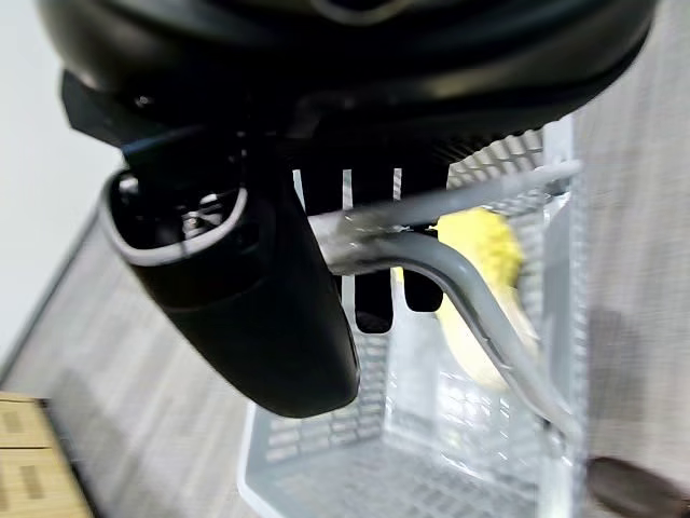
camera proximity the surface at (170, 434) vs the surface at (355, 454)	the surface at (355, 454)
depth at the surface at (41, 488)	106 centimeters
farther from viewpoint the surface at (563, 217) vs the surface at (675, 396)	the surface at (675, 396)
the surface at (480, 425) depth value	37 centimeters
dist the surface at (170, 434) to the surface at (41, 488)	48 centimeters
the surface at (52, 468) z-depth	120 centimeters
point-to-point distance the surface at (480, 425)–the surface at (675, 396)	32 centimeters
